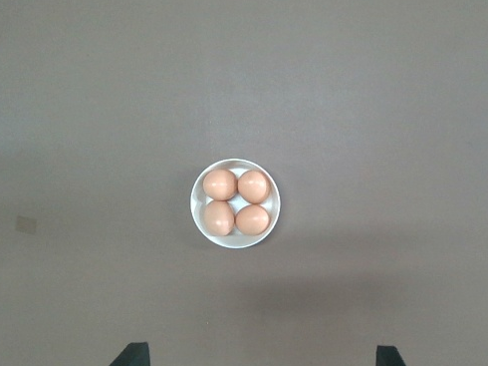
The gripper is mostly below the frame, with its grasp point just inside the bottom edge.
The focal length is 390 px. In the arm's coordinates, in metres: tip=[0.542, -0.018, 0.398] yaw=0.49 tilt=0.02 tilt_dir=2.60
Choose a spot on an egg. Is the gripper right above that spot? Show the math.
Egg: pixel (220, 182)
Going straight down, the gripper lands at: (285, 228)
Offset right in the picture ~ -0.083 m
Offset up in the picture ~ 0.068 m
Picture right, in the arm's axes = (cos(yaw), sin(yaw)) = (cos(0.49), sin(0.49)) = (0.882, 0.471)
Picture up, in the arm's axes = (-sin(yaw), cos(yaw)) = (-0.471, 0.882)
Move = offset right * picture right + offset up * picture up = -0.083 * (0.882, 0.471) + 0.068 * (-0.471, 0.882) = (-0.105, 0.021) m
Target = tip + move = (0.542, -0.018) + (-0.105, 0.021) = (0.437, 0.003) m
Distance to move = sqrt((-0.105)**2 + 0.021**2) = 0.107 m
Lined up (within 0.02 m)? 0.107 >= 0.02, so no
